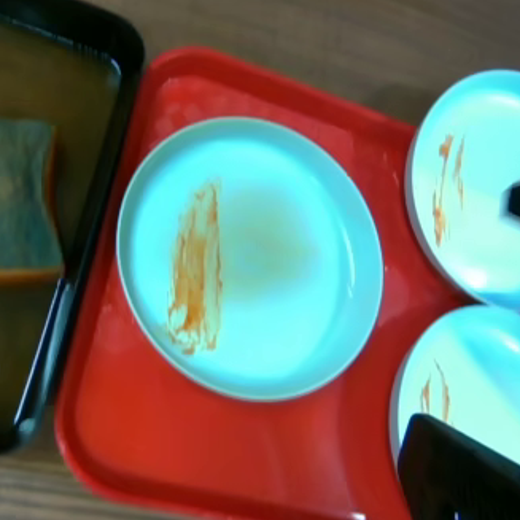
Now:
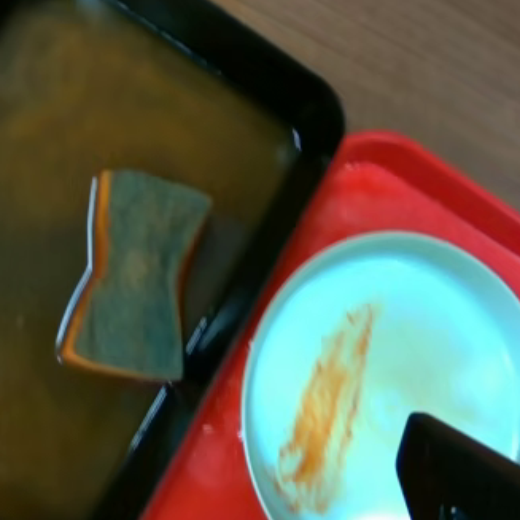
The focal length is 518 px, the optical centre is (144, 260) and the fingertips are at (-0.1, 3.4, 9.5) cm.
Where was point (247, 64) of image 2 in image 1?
[58, 17]
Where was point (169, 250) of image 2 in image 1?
[30, 171]
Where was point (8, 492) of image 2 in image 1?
out of view
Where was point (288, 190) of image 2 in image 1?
[117, 106]
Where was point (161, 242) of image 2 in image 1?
[20, 165]
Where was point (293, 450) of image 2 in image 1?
[178, 308]
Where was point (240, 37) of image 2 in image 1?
out of view
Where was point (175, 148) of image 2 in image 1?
[20, 98]
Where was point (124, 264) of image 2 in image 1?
out of view
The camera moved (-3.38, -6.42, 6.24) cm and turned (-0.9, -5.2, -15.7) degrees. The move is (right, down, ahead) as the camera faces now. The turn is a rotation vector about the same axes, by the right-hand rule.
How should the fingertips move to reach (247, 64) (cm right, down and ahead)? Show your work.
Same point in image 1: (58, 17)
Lens distortion: small
With the camera's turn undone = (58, 17) rotated by (0.9, 5.2, 15.7) degrees = (175, 0)
Parallax in x = 175 - 247 = -72 px
Pixels from centre = 175 - 144 = 31 px
Depth = (focal length * move right - pixels from centre * move ahead) / parallax = (518 * (-3.38) - 31 * 6.24) / (-72) = (-1750.84 - 193.44) / (-72) = -1944.28 / (-72) = 27.0 cm
Right of the camera = (x - centre x) * depth / focal length = (247 - 144) * 27.0 / 518 = 5.4 cm
Down from the camera = (y - centre y) * depth / focal length = (64 - 260) * 27.0 / 518 = -10.2 cm
Offset = (right, down, depth) - fingertips = (5.4, -10.2, 27.0) - (-0.1, 3.4, 9.5) = (5.5, -13.6, 17.5) cm
Between the fingers? no
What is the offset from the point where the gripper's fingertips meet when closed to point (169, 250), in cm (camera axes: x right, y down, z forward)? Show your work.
Same point in image 1: (30, 171)
Lens distortion: small
With the camera's turn undone = (30, 171) rotated by (0.9, 5.2, 15.7) degrees = (107, 143)
Parallax in y = 143 - 250 = -107 px
Pixels from centre = 143 - 260 = -117 px
Depth = (focal length * move down - pixels from centre * move ahead) / parallax = (518 * (-6.42) - (-117) * 6.24) / (-107) = (-3325.56 - (-730.08)) / (-107) = -2595.48 / (-107) = 24.3 cm
Right of the camera = (x - centre x) * depth / focal length = (169 - 144) * 24.3 / 518 = 1.2 cm
Down from the camera = (y - centre y) * depth / focal length = (250 - 260) * 24.3 / 518 = -0.5 cm
Offset = (right, down, depth) - fingertips = (1.2, -0.5, 24.3) - (-0.1, 3.4, 9.5) = (1.3, -3.9, 14.8) cm
Between the fingers? no
